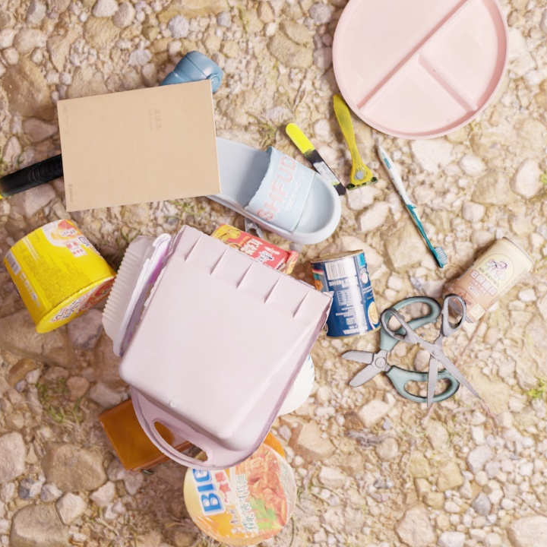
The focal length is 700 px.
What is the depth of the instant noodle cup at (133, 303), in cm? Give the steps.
Opposite edges: (167, 233), (114, 353)
True size across the view ≈ 17.9 cm
Size in pixels = √((167 - 114)² + (353 - 233)²) = 131 px
Distance from the camera = focal length × true size / size in pixels = 700 × 17.9 / 131 = 95.6 cm
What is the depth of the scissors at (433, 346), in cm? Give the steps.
Opposite edges: (416, 297), (429, 405)
True size across the view ≈ 14.8 cm
Size in pixels = √((429 - 416)² + (405 - 297)²) = 109 px
Distance from the camera = focal length × true size / size in pixels = 700 × 14.8 / 109 = 95.0 cm
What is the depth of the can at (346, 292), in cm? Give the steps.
Opposite edges: (335, 253), (354, 335)
True size across the view ≈ 11.5 cm
Size in pixels = √((354 - 335)² + (335 - 253)²) = 84 px
Distance from the camera = focal length × true size / size in pixels = 700 × 11.5 / 84 = 95.8 cm
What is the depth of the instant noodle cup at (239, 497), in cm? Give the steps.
Opposite edges: (190, 517), (293, 470)
True size across the view ≈ 15.8 cm
Size in pixels = √((293 - 190)² + (517 - 470)²) = 113 px
Distance from the camera = focal length × true size / size in pixels = 700 × 15.8 / 113 = 97.9 cm
